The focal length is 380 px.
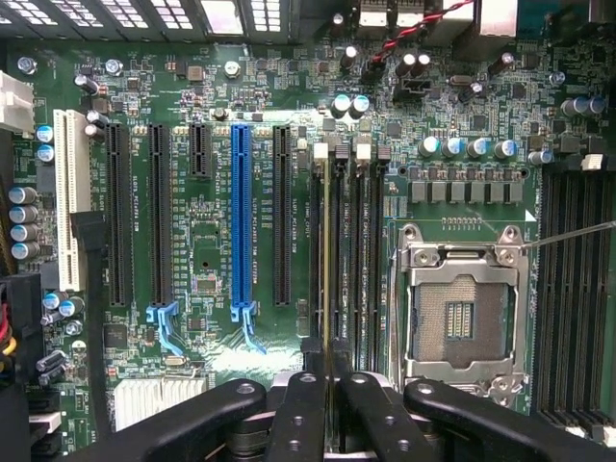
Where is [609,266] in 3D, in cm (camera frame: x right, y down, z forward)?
(16.9, 1.7, 20.9)

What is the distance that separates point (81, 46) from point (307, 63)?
0.114 meters

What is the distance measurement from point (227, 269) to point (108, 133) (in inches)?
3.50

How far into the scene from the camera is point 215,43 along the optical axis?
191 mm

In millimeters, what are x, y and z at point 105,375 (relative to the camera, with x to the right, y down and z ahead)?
(-107, 74, 199)

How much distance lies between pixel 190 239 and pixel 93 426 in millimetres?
114

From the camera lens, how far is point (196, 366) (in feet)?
0.658

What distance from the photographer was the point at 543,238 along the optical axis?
0.673 feet

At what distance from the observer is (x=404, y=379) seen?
20.3 cm

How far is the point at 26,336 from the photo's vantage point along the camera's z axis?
0.180 m

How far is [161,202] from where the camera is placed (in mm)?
190

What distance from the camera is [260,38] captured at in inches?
7.34

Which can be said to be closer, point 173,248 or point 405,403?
point 405,403

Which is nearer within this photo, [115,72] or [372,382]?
[372,382]

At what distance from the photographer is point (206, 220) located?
196mm

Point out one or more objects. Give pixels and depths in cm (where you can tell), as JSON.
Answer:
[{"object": "ram", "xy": [328, 240]}, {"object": "processor socket", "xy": [463, 312], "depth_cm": 20.3}]

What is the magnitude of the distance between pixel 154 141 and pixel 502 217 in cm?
18.5

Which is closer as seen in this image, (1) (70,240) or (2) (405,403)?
(2) (405,403)
